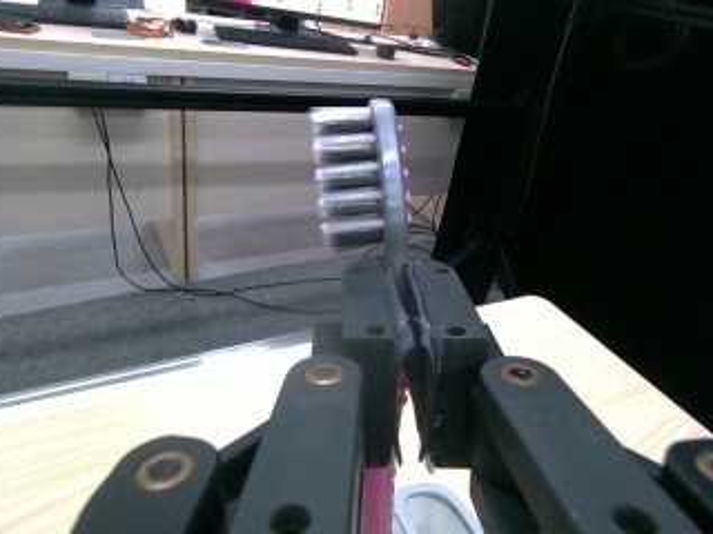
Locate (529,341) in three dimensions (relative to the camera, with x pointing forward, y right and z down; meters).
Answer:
(0.596, 0.212, 0.092)

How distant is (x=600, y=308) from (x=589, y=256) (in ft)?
0.50

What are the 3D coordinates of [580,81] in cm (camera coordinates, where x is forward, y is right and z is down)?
(135.8, 62.8, -52.2)

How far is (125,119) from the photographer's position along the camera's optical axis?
1.25 meters

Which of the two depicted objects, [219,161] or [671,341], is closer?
[671,341]

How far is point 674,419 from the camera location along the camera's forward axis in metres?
0.52

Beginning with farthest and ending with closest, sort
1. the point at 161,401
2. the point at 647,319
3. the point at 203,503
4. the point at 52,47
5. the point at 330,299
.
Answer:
the point at 330,299 > the point at 647,319 > the point at 52,47 > the point at 161,401 > the point at 203,503

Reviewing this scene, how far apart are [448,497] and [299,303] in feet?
4.61

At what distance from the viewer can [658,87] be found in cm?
119.8

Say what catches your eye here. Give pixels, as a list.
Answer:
- pink handle [379, 490]

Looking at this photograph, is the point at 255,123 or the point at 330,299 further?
the point at 330,299

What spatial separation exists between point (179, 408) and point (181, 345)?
1.03m

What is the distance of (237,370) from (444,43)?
1982 mm

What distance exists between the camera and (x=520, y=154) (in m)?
1.45

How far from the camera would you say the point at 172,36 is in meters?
1.33

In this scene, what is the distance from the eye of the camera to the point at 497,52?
4.162 feet

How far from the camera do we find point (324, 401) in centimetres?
6.5

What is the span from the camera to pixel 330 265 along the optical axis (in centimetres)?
188.1
